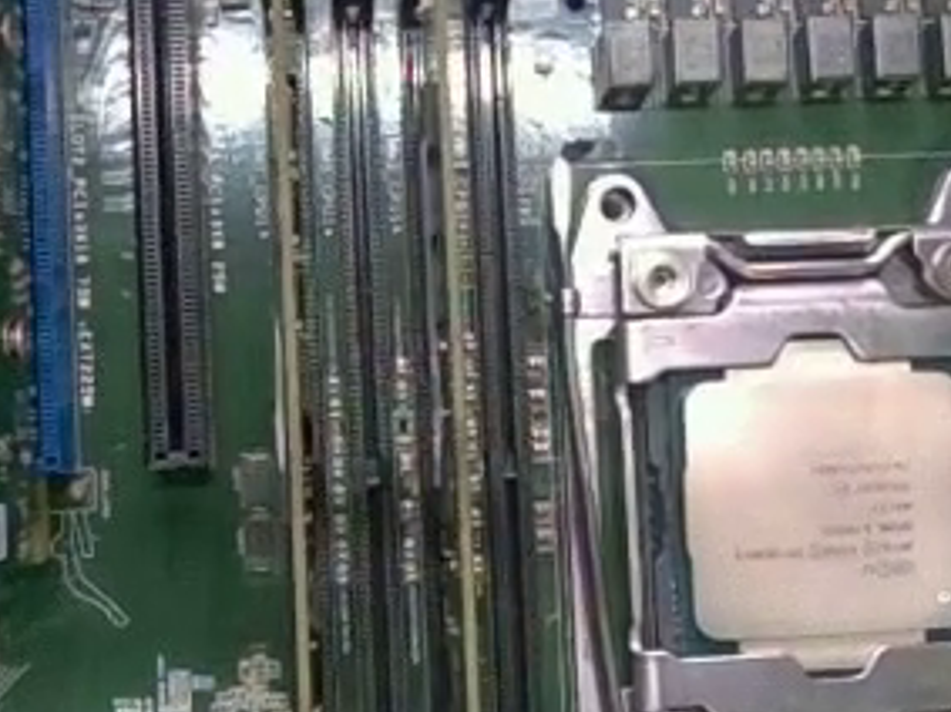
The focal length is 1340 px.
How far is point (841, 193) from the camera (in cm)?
20.7
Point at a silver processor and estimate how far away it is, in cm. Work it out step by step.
Pixel: (821, 498)
Edge pixels: (823, 340), (835, 652)
Span in the image = sqrt((835 - 823)^2 + (652 - 340)^2) = 312 px
True span: about 4.7 cm
Depth = focal length * true span / span in the image = 1340 * 4.7 / 312 = 20.2 cm
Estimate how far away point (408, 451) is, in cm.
20.1
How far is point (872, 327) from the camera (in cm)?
20.0
